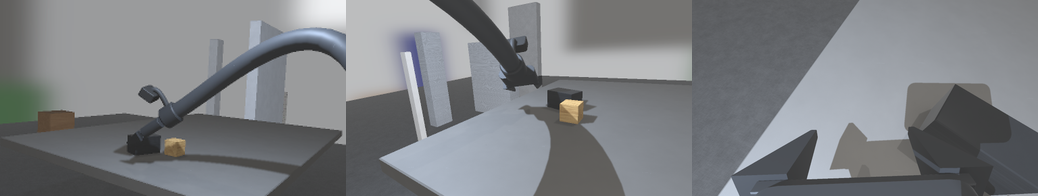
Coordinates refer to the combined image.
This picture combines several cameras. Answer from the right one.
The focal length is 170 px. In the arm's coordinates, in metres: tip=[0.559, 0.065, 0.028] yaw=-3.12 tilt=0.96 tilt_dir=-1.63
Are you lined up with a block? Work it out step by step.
Block: pixel (988, 140)
Where the gripper would land, going straight down: (856, 152)
Offset right in the picture ~ 0.101 m
Offset up in the picture ~ -0.003 m
Picture right, in the arm's axes = (cos(yaw), sin(yaw)) = (cos(-3.12), sin(-3.12)) = (-1.000, -0.022)
Picture up, in the arm's axes = (-sin(yaw), cos(yaw)) = (0.022, -1.000)
Move = offset right * picture right + offset up * picture up = 0.101 * (-1.000, -0.022) + (-0.003) * (0.022, -1.000) = (-0.101, 0.001) m
Target = tip + move = (0.559, 0.065) + (-0.101, 0.001) = (0.458, 0.066) m
Length of the move = sqrt((-0.101)**2 + 0.001**2) = 0.101 m
Lined up (within 0.02 m)? 0.101 >= 0.02, so no
